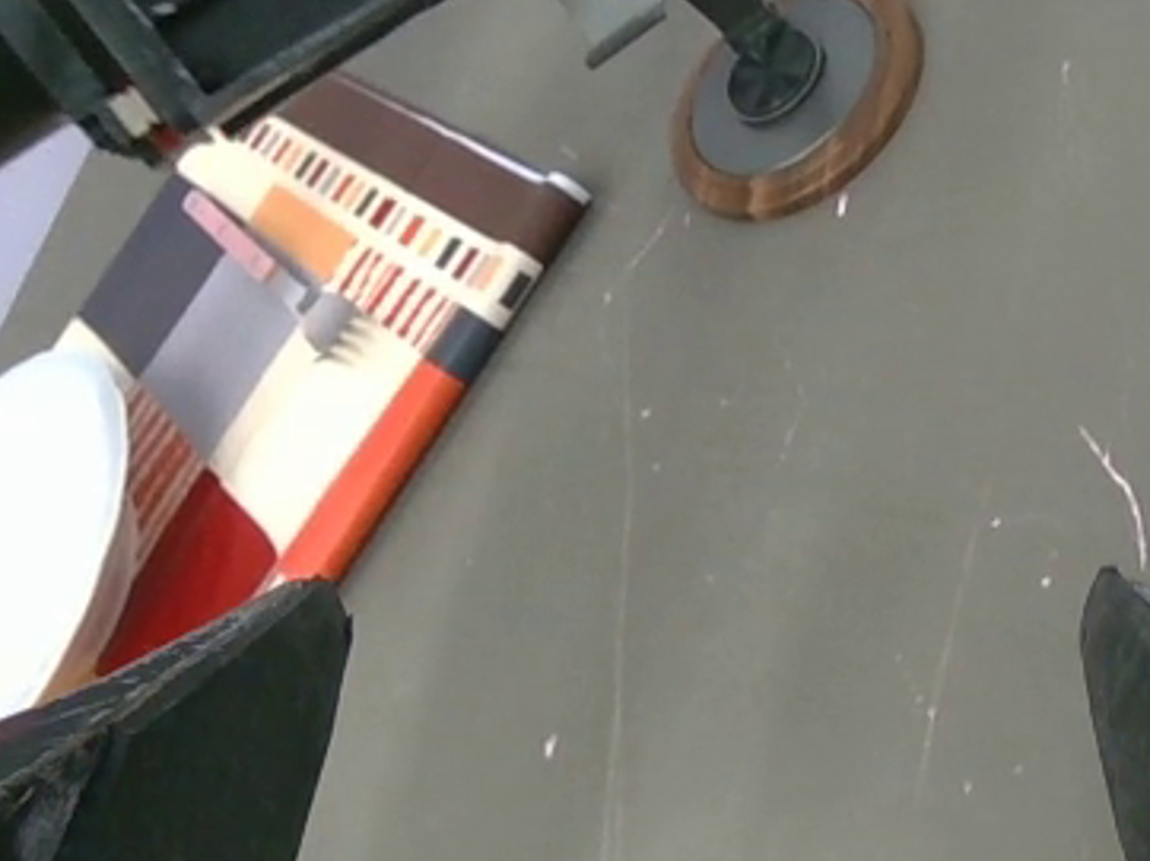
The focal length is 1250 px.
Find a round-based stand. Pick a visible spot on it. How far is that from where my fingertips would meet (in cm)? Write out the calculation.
Where the fingertips would meet: at (714, 608), depth ≈ 14.9 cm
Round-based stand: at (757, 173), depth ≈ 40.5 cm
Ahead = object depth - fingertip depth = 40.5 - 14.9 = 25.6 cm
Right of the fingertips ≈ 0.7 cm
Down from the fingertips ≈ -10.7 cm
Total distance = √(ahead² + right² + down²) = √(25.6² + 0.7² + (-10.7)²) = 27.8 cm
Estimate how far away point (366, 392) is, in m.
0.48
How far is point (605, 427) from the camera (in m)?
0.41
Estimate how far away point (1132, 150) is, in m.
0.34
